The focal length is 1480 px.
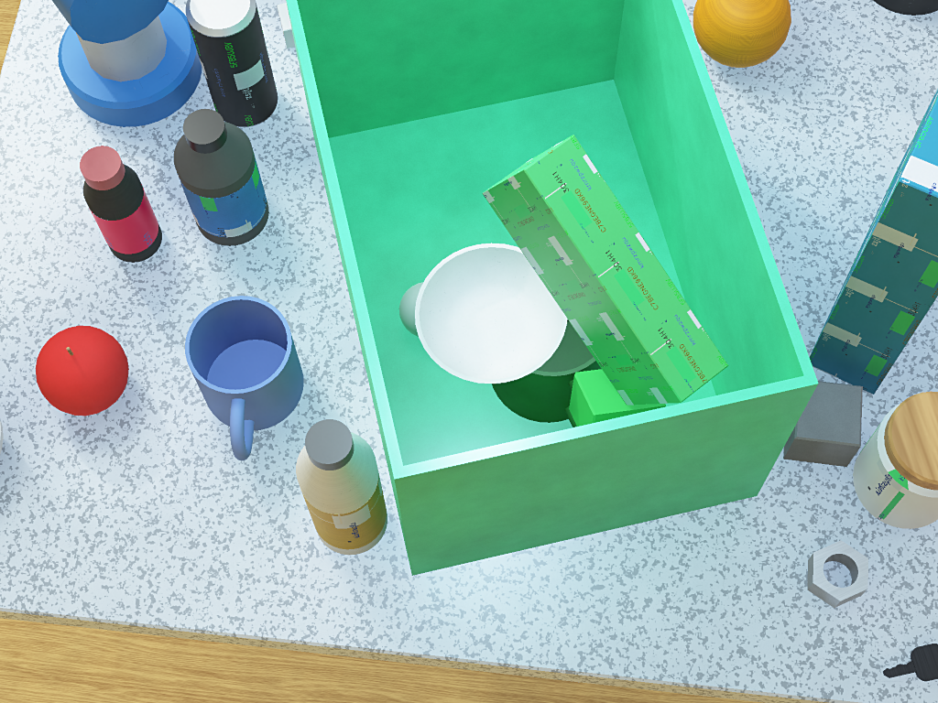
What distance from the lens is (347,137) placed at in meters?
1.210

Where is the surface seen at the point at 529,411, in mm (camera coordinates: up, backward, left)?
(-44, -1094, -45)

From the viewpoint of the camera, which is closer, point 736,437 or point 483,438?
point 736,437

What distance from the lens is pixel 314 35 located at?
1081 mm

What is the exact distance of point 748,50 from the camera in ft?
3.895

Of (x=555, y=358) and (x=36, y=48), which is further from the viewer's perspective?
(x=36, y=48)

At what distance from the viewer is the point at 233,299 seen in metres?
1.072

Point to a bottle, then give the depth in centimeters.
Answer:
[119,205], 109.3 centimeters

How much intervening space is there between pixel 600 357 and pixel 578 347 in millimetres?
160

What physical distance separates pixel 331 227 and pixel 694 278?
0.961 ft

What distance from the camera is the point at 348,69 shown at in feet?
3.704

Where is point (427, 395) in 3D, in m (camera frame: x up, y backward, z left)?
(-0.034, -1.119, 0.032)

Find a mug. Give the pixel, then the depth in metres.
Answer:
(244, 360), 1.131 metres

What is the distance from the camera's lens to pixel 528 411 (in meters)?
1.095

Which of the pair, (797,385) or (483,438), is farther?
(483,438)

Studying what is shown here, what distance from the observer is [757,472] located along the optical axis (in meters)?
1.031

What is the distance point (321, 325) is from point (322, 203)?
10.8 cm

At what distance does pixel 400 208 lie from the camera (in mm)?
1183

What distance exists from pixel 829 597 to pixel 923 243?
0.274 meters
